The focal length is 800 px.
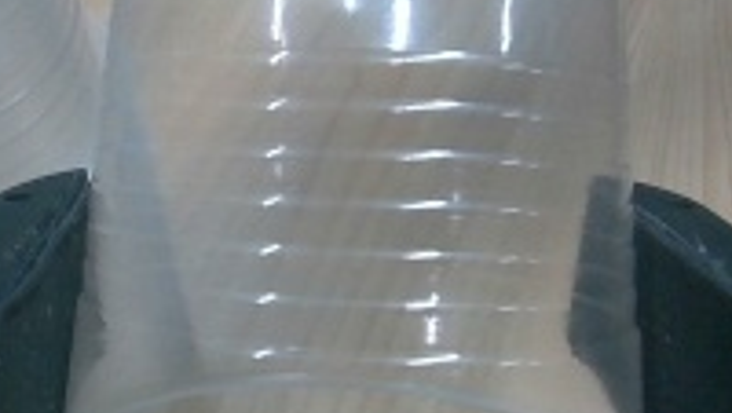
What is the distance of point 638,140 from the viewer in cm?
26.7

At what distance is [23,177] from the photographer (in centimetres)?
11.6

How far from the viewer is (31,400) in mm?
78

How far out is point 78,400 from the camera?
8.8 centimetres

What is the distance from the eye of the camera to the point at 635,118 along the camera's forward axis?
27.3 centimetres

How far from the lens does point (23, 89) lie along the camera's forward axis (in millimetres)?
113

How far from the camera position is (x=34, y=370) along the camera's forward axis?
0.258 ft

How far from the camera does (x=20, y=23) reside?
0.359 feet
